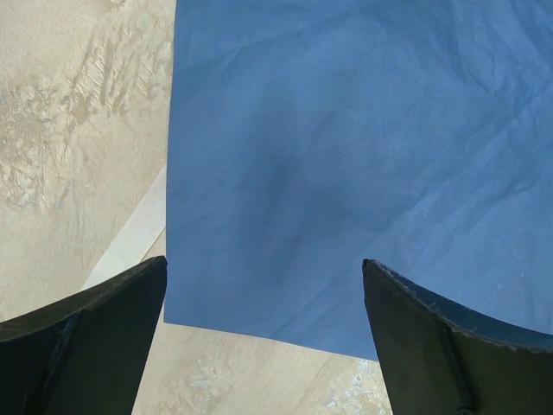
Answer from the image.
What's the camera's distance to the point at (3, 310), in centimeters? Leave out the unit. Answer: 25.9
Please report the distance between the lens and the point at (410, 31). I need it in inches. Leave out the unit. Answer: 8.2
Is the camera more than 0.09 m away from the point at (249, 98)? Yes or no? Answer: yes
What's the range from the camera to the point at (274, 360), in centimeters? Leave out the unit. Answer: 25.7
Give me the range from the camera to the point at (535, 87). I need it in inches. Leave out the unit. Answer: 8.4
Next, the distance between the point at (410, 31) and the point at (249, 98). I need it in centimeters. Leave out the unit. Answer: 11.0
